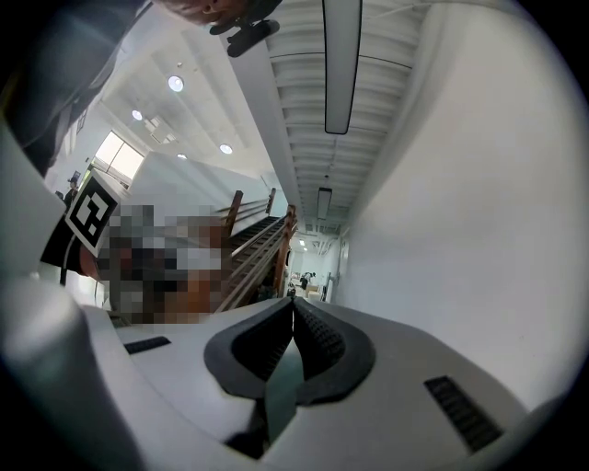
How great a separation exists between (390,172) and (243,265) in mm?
1741

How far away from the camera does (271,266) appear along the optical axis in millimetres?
2653

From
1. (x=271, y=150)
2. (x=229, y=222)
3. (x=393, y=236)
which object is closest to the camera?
(x=393, y=236)

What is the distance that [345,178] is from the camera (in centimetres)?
210.8

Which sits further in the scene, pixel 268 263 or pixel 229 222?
pixel 229 222

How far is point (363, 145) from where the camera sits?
1403 mm

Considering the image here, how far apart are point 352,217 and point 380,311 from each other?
7.189 ft

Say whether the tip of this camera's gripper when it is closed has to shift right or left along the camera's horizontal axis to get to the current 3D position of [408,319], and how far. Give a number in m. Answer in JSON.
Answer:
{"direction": "right", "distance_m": 0.678}

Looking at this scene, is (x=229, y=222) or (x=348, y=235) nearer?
(x=348, y=235)

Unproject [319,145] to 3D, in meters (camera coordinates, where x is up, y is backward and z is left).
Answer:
(1.094, -1.581, -0.337)

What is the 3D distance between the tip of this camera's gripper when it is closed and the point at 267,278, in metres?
2.702

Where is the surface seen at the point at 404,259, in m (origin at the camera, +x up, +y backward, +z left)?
(-0.192, -0.788, -0.759)

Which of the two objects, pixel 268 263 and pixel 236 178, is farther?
pixel 236 178

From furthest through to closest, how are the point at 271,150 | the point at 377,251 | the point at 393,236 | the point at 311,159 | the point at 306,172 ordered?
the point at 306,172
the point at 311,159
the point at 271,150
the point at 377,251
the point at 393,236

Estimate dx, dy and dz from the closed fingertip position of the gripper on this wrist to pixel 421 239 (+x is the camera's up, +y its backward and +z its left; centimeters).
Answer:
(0.7, -52.4, -75.1)

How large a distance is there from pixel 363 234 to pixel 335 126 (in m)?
1.434

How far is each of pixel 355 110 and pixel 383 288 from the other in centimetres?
166.1

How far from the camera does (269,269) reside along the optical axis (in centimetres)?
244.7

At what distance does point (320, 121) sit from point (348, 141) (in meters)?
0.402

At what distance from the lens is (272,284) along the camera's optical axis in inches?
103.24

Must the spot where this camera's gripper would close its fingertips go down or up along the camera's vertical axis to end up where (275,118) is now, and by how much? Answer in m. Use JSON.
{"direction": "up", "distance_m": 1.164}

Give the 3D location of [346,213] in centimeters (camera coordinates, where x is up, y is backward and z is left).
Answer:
(44.5, -329.3, -131.9)

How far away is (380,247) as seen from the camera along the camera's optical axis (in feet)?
4.036

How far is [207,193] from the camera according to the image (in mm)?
2611

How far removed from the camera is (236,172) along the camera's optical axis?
3.394 m

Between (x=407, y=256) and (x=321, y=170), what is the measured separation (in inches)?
68.21

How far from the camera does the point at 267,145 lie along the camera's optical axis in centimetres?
147.9
